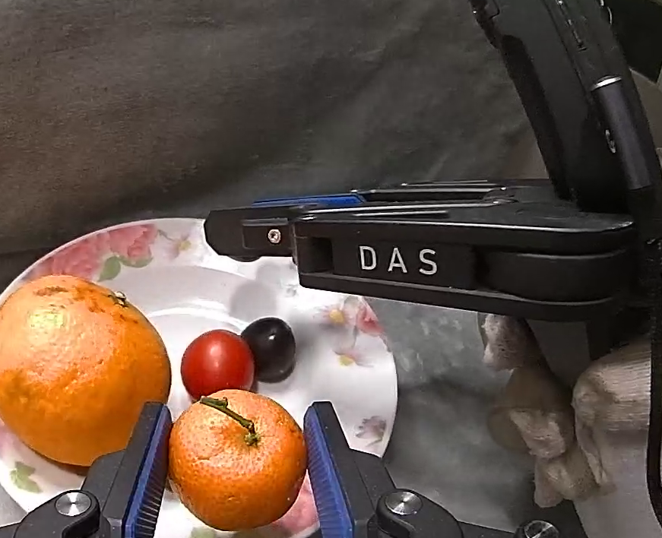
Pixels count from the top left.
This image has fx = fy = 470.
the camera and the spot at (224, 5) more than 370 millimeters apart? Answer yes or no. No.
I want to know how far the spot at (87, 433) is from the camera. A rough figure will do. Roughly 12 centimeters.
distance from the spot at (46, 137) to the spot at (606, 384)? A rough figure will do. Roughly 23 centimeters.
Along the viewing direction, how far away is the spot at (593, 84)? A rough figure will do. Roughly 9 centimeters.
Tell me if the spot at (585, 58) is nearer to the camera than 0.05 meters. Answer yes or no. No.
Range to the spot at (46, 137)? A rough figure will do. Roughly 18 centimeters.
